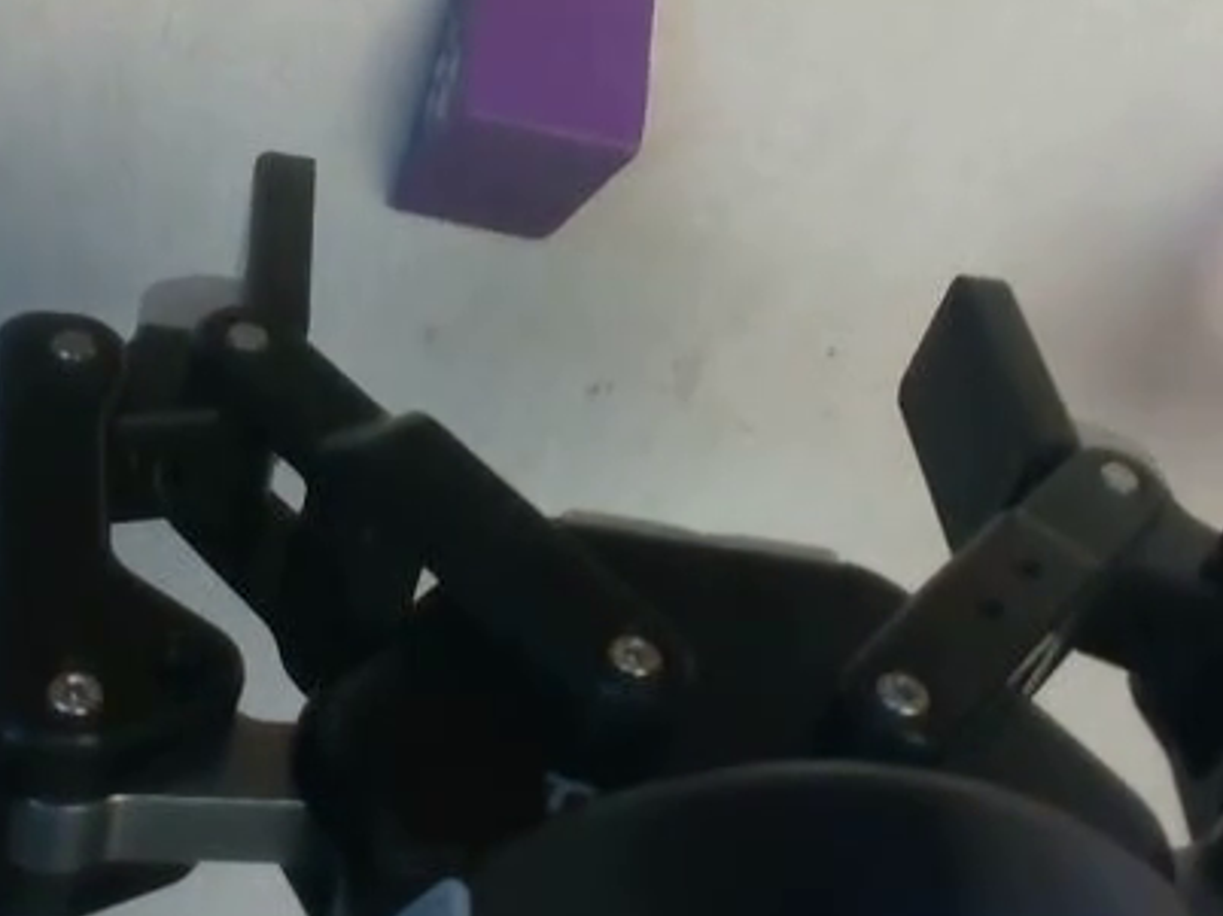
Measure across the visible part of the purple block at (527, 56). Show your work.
Physical size ≈ 3.3 cm
Edge pixels: (442, 32), (647, 91)
Size in pixels = √((647 - 442)² + (91 - 32)²) = 213 px
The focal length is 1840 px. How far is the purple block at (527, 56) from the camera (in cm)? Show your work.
Distance from the camera = focal length × physical size / size in pixels = 1840 × 3.3 / 213 = 28.5 cm
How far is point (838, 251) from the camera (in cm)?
32.7
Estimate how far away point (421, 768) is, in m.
0.138
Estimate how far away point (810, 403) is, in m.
0.345
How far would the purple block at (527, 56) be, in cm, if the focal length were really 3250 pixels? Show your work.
Distance from the camera = focal length × physical size / size in pixels = 3250 × 3.3 / 213 = 50.4 cm
